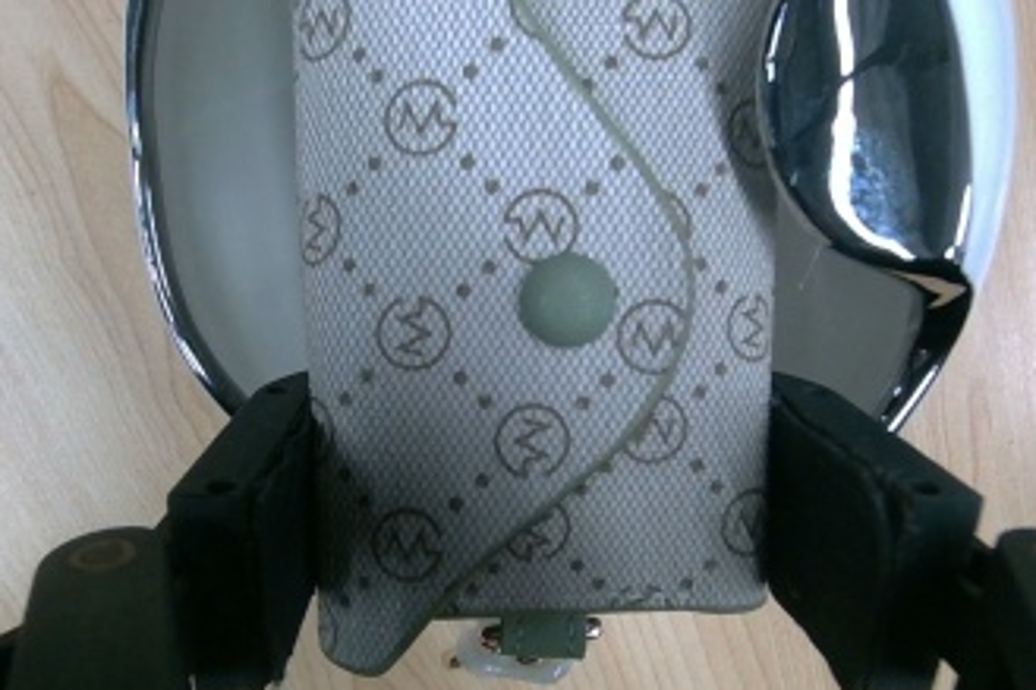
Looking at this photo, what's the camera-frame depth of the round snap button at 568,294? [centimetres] About 7.9 centimetres.
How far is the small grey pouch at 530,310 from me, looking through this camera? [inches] About 3.1 inches.
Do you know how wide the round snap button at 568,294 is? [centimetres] About 1.1 centimetres.
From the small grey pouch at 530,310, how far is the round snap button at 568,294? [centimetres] About 0.5 centimetres.
